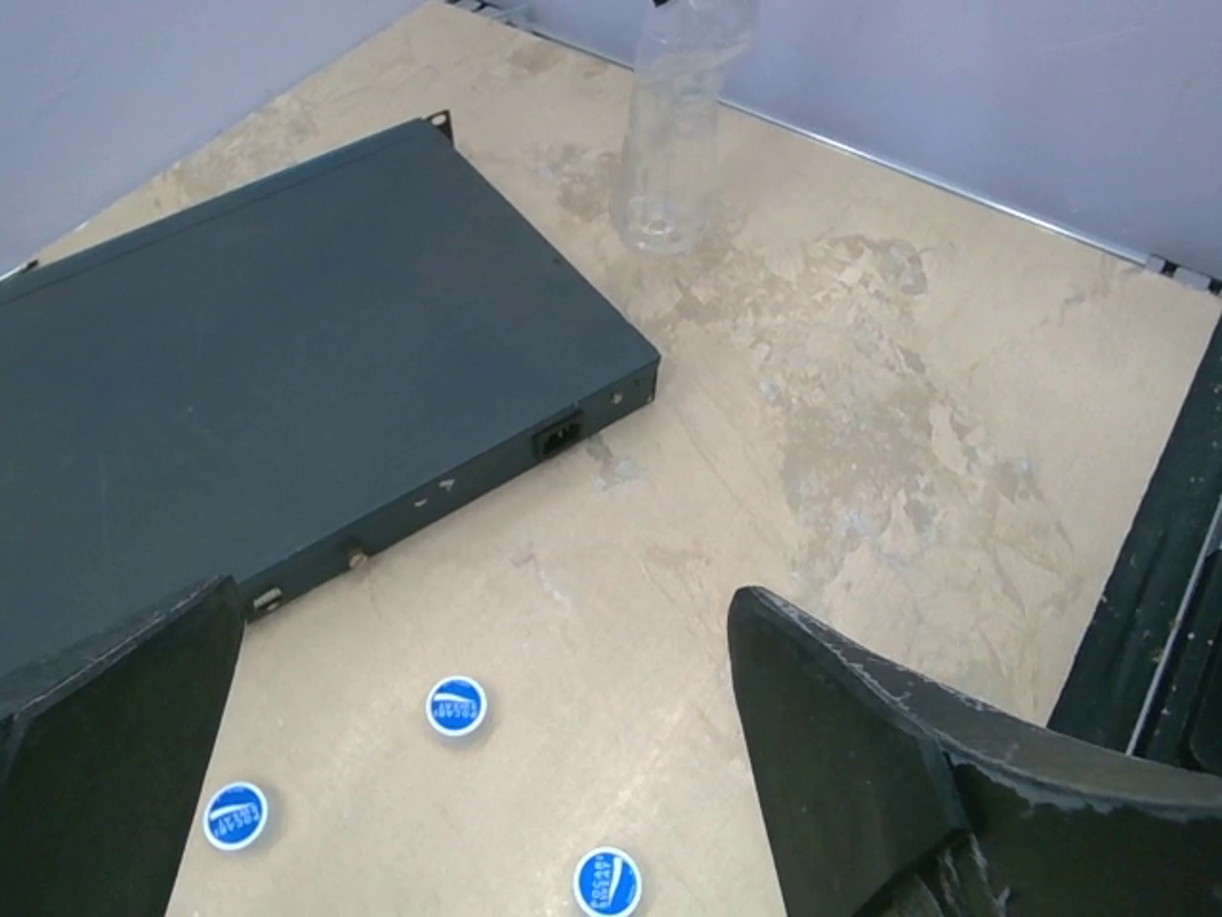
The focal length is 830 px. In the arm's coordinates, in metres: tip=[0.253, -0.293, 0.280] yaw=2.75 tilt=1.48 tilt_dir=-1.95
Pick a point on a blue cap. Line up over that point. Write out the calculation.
Blue cap: pixel (604, 877)
Going straight down, the gripper lands at: (537, 877)
Offset right in the picture ≈ 0.029 m
Offset up in the picture ≈ -0.002 m
Picture right, in the arm's axes = (cos(yaw), sin(yaw)) = (cos(2.75), sin(2.75)) = (-0.924, 0.382)
Picture up, in the arm's axes = (-sin(yaw), cos(yaw)) = (-0.382, -0.924)
Move = offset right × picture right + offset up × picture up = 0.029 × (-0.924, 0.382) + (-0.002) × (-0.382, -0.924) = (-0.026, 0.013) m
Target = tip + move = (0.253, -0.293) + (-0.026, 0.013) = (0.227, -0.280) m
Distance to move = √((-0.026)² + 0.013²) = 0.029 m
Already lined up (within 0.02 m)? 0.029 ≥ 0.02, so no
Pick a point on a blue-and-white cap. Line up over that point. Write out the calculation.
Blue-and-white cap: pixel (459, 702)
Going straight down, the gripper lands at: (537, 877)
Offset right in the picture ≈ -0.036 m
Offset up in the picture ≈ 0.074 m
Picture right, in the arm's axes = (cos(yaw), sin(yaw)) = (cos(2.75), sin(2.75)) = (-0.924, 0.382)
Picture up, in the arm's axes = (-sin(yaw), cos(yaw)) = (-0.382, -0.924)
Move = offset right × picture right + offset up × picture up = -0.036 × (-0.924, 0.382) + 0.074 × (-0.382, -0.924) = (0.005, -0.082) m
Target = tip + move = (0.253, -0.293) + (0.005, -0.082) = (0.258, -0.375) m
Distance to move = √(0.005² + (-0.082)²) = 0.082 m
Already lined up (within 0.02 m)? 0.082 ≥ 0.02, so no
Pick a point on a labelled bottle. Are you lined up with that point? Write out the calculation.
Labelled bottle: pixel (671, 157)
Going straight down, the gripper lands at: (537, 877)
Offset right in the picture ≈ 0.090 m
Offset up in the picture ≈ 0.392 m
Picture right, in the arm's axes = (cos(yaw), sin(yaw)) = (cos(2.75), sin(2.75)) = (-0.924, 0.382)
Picture up, in the arm's axes = (-sin(yaw), cos(yaw)) = (-0.382, -0.924)
Move = offset right × picture right + offset up × picture up = 0.090 × (-0.924, 0.382) + 0.392 × (-0.382, -0.924) = (-0.233, -0.328) m
Target = tip + move = (0.253, -0.293) + (-0.233, -0.328) = (0.020, -0.621) m
Distance to move = √((-0.233)² + (-0.328)²) = 0.402 m
Lined up (within 0.02 m)? 0.402 ≥ 0.02, so no
